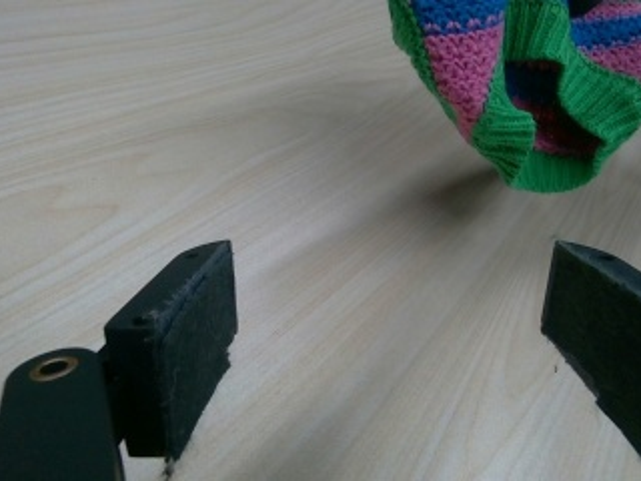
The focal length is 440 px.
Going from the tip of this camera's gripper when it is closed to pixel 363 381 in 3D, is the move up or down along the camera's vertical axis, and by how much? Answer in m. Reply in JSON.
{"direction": "down", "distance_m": 0.044}

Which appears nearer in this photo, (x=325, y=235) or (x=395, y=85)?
(x=325, y=235)

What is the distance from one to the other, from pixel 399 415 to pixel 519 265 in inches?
4.46

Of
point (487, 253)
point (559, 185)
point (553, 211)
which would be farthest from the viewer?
point (553, 211)

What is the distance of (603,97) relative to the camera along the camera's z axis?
0.172 metres

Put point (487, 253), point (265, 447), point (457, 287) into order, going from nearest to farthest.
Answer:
point (265, 447)
point (457, 287)
point (487, 253)

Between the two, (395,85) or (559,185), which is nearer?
(559,185)

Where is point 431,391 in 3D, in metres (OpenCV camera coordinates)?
(0.042, 0.057, 0.161)

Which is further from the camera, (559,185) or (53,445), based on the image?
(559,185)

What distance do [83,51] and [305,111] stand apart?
0.421 feet

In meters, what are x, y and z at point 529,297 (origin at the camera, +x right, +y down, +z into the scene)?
(0.103, 0.028, 0.206)

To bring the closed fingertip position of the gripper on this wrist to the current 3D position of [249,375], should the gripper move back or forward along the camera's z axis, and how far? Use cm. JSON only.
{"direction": "forward", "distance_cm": 3.8}

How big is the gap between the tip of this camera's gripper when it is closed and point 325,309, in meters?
0.068

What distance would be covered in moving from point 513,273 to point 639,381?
0.151m

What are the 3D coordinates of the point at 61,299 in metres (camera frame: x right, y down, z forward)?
(-0.088, 0.020, 0.154)

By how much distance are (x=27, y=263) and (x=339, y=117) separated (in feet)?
0.603

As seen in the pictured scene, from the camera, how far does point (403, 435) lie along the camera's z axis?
14.7 cm

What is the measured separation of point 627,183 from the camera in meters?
0.312

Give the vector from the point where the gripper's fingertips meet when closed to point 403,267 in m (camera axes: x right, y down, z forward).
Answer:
(0.021, 0.005, 0.088)

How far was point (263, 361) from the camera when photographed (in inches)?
6.09

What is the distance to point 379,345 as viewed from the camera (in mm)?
170

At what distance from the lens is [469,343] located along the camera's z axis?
18.0 centimetres

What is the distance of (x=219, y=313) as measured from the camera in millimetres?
89

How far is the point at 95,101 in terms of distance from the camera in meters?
0.228

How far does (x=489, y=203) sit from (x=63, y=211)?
214mm

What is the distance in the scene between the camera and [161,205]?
0.629 feet

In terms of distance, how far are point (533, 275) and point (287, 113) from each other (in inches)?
6.57
